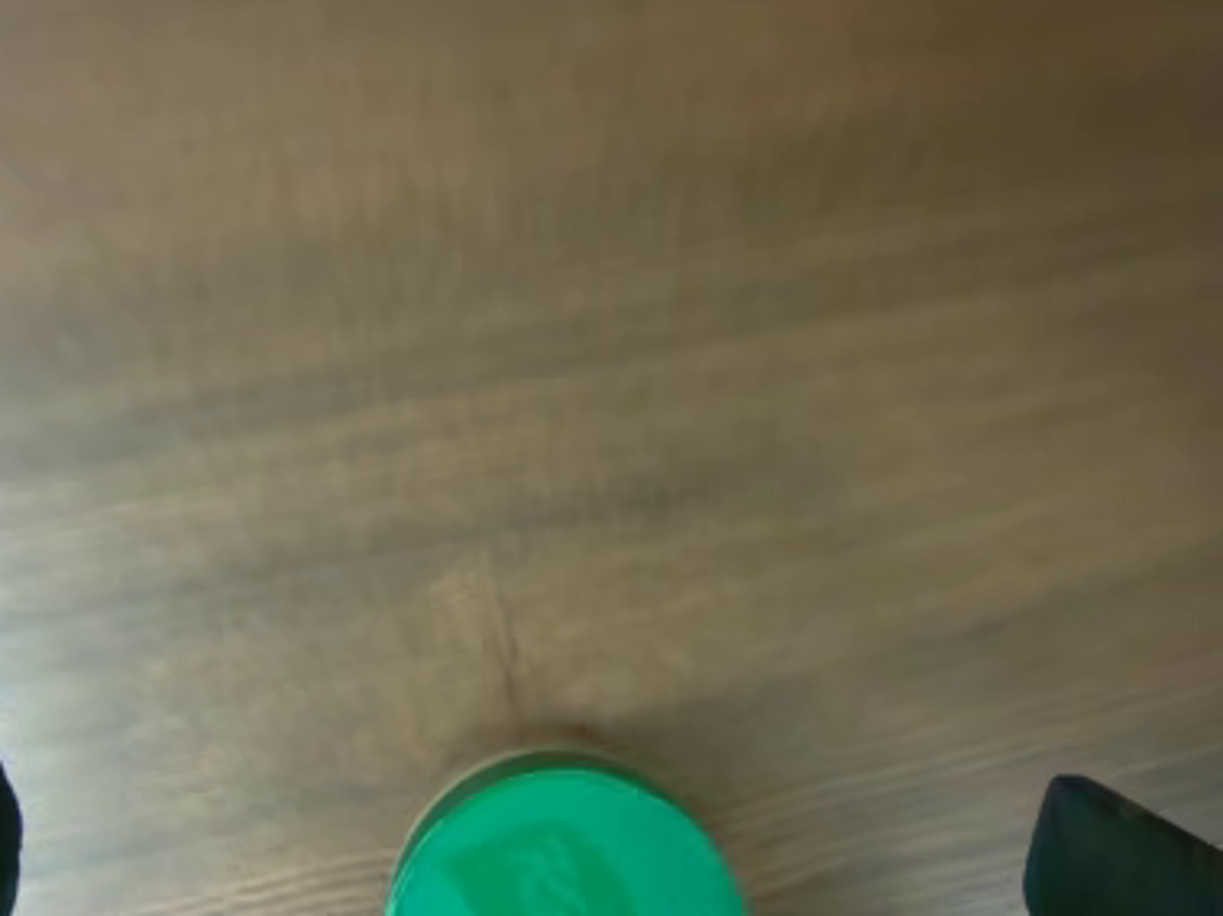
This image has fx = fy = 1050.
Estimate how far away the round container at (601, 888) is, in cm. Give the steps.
True span ~ 6.1 cm
Endpoints: (393, 888), (736, 888)
Span in pixels = 736 - 393 = 343 px
Distance from the camera = focal length * true span / span in pixels = 1050 * 6.1 / 343 = 18.7 cm
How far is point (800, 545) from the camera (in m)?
0.28
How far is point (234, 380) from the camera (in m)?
0.29
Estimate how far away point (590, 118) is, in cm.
30.5
